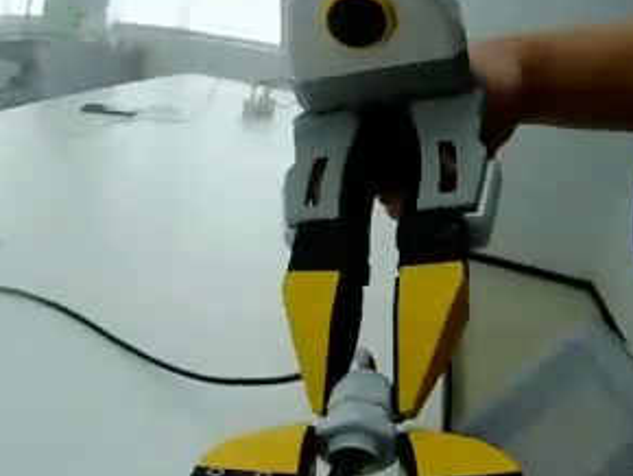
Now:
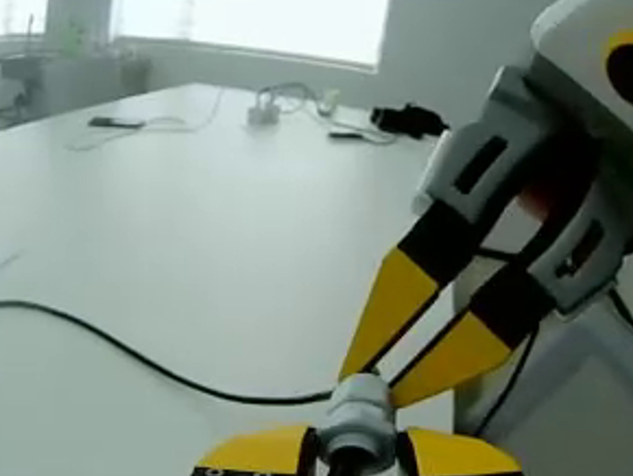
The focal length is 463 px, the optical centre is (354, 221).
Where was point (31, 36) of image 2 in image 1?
[29, 18]
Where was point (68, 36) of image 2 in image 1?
[66, 19]
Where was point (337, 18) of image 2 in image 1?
hidden
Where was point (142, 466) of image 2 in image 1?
[123, 464]
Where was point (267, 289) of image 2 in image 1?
[256, 285]
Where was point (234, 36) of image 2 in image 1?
[233, 26]
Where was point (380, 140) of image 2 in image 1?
hidden
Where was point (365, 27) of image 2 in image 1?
hidden
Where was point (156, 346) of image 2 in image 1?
[140, 340]
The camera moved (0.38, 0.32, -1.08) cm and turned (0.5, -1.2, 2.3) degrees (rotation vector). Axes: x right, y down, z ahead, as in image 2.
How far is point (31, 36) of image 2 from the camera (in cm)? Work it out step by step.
In image 1: (29, 18)
Lens distortion: too large to triangulate
Depth ≈ 278.5 cm
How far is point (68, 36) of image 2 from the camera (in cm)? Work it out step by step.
In image 1: (66, 19)
Lens distortion: too large to triangulate
Depth ≈ 272.1 cm
